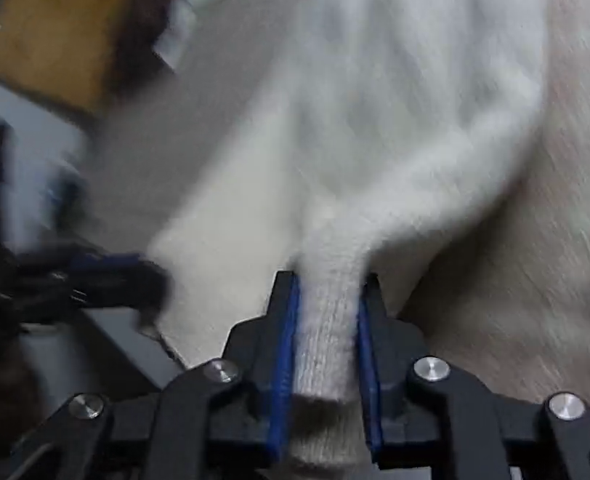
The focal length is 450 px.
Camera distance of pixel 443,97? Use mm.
149
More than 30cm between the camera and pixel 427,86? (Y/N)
N
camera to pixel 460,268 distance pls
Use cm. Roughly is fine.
16
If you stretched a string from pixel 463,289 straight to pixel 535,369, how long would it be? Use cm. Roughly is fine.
4
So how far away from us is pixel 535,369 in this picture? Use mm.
123
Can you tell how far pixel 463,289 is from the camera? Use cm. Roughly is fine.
15
